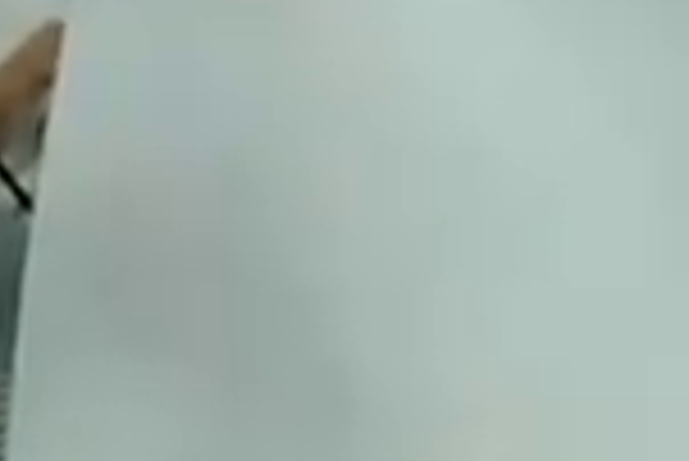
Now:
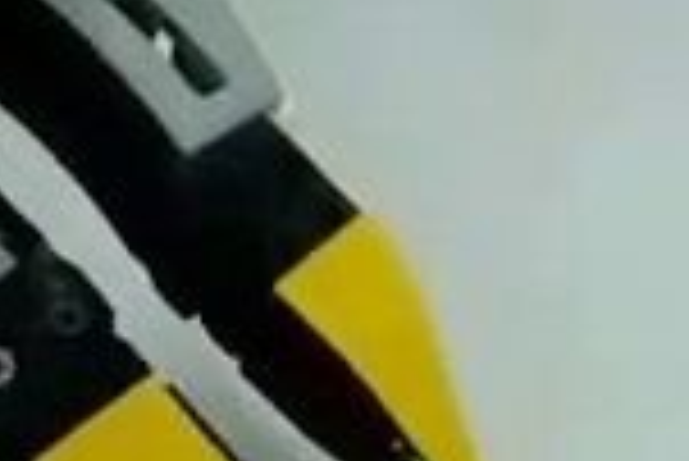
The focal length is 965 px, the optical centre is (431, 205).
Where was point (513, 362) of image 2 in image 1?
out of view
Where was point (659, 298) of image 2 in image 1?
out of view
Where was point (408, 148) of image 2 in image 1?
out of view
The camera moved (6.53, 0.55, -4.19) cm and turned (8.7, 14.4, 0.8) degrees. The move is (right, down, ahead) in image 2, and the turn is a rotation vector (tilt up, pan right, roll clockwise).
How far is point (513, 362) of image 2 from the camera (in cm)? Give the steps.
Match in image 1: out of view, so can't triangulate
Depth by eye ≈ 19.8 cm
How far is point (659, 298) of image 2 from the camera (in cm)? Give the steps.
Match in image 1: out of view, so can't triangulate
Depth by eye ≈ 20.6 cm
